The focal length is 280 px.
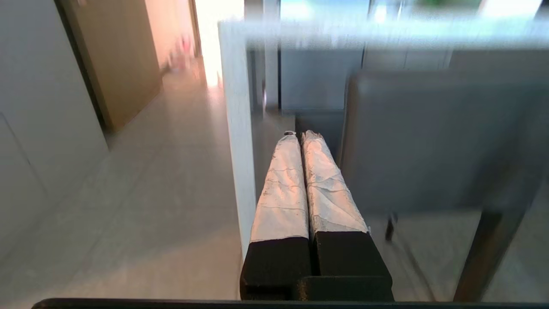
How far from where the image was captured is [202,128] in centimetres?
212.9

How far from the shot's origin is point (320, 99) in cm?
227.5

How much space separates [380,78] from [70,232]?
1.420 metres

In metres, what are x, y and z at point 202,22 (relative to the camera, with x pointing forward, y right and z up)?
(4.075, -1.084, 2.013)

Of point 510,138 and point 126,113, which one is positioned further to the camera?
point 126,113

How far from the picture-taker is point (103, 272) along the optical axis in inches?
41.17

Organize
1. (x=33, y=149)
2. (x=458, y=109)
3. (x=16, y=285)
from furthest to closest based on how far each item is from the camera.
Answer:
(x=33, y=149) > (x=16, y=285) > (x=458, y=109)

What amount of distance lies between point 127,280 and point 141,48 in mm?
2138

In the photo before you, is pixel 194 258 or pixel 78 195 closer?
pixel 194 258

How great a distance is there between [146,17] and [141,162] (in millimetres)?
1629

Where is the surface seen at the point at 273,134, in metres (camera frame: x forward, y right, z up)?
(2.030, -0.012, 0.179)

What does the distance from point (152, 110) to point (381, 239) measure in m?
2.147

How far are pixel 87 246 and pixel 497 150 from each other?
1.401m

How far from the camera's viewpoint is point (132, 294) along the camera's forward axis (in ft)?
3.174

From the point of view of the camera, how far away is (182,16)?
384.8 centimetres

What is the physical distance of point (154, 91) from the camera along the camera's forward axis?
9.018 ft

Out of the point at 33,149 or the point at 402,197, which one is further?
the point at 33,149

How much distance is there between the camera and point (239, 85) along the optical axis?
1.435 feet

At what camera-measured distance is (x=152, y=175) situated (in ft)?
5.248

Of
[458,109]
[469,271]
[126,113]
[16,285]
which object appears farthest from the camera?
[126,113]

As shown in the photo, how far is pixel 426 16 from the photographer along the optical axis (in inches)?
15.40

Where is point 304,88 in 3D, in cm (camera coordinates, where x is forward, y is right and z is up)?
(222.6, 23.0, 56.2)

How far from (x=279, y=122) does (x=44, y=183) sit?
4.915 feet
